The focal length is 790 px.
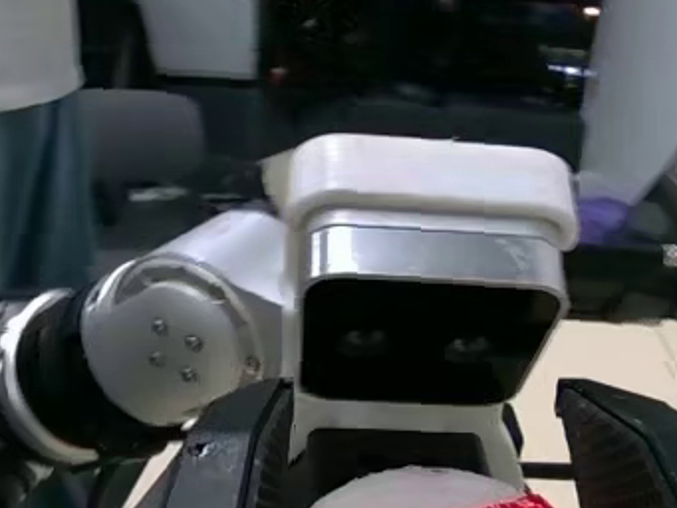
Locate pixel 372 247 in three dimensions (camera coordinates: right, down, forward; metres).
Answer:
(0.005, -0.001, 0.117)

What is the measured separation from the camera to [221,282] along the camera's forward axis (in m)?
0.224

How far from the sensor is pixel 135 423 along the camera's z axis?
0.840ft

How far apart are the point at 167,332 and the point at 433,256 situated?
0.135 meters

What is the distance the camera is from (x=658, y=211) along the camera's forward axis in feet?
3.406

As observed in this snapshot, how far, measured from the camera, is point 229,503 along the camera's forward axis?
0.069 meters

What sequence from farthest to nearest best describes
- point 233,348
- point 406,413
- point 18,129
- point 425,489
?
point 18,129 > point 233,348 > point 406,413 > point 425,489

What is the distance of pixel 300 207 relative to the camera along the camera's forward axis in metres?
0.122

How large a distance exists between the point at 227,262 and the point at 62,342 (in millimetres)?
68

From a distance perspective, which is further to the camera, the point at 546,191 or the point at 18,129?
the point at 18,129

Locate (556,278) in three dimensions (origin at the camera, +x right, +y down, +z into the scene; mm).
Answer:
(31, 4, 113)

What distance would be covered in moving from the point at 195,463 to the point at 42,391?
0.207m

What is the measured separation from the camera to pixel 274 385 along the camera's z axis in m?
0.101

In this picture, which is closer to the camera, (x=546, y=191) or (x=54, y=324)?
(x=546, y=191)

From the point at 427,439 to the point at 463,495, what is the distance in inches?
1.83

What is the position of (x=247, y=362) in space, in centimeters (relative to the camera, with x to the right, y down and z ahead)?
(-2.6, 3.2, 22.5)

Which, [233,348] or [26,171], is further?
[26,171]

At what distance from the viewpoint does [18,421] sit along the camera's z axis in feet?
0.870

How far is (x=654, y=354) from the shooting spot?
62.0 centimetres

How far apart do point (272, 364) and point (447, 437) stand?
0.292 ft

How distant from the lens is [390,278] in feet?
0.374

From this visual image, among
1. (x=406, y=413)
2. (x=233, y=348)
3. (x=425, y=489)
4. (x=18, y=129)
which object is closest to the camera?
(x=425, y=489)

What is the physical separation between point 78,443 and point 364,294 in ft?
0.612
